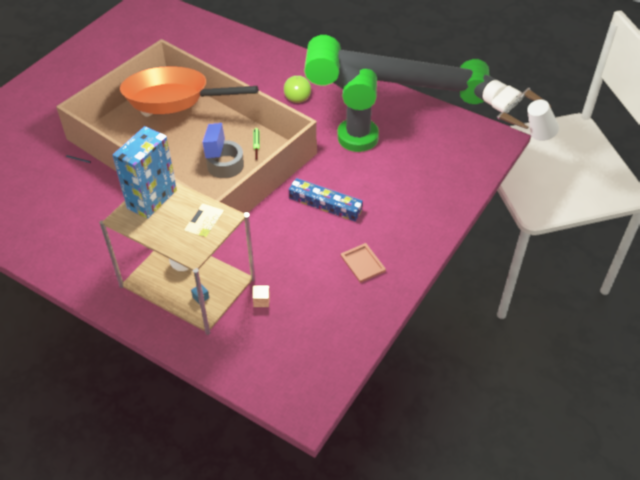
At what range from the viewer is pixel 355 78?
2102mm

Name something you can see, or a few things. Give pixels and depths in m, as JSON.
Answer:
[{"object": "tray", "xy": [363, 262], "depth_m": 1.993}, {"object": "card", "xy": [204, 220], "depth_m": 1.775}]

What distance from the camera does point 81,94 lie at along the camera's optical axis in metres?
2.248

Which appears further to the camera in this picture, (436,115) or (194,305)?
(436,115)

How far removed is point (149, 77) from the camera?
7.657ft

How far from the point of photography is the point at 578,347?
8.492ft

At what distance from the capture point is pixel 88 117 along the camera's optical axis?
7.587 ft

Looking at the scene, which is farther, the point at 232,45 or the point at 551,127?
the point at 232,45

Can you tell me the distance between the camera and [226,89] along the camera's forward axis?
2.186 meters

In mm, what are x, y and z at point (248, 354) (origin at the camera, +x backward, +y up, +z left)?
(-1822, -261, 163)

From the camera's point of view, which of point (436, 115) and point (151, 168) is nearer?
point (151, 168)

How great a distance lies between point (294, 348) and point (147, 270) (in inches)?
16.90

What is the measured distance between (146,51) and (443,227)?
3.379 ft

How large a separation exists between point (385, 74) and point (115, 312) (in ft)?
3.100

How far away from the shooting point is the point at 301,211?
2111mm

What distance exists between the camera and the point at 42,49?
3.643 m

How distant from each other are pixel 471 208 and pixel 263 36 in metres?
0.968

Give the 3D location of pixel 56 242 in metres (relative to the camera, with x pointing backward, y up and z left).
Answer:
(-2.044, -0.006, 0.673)
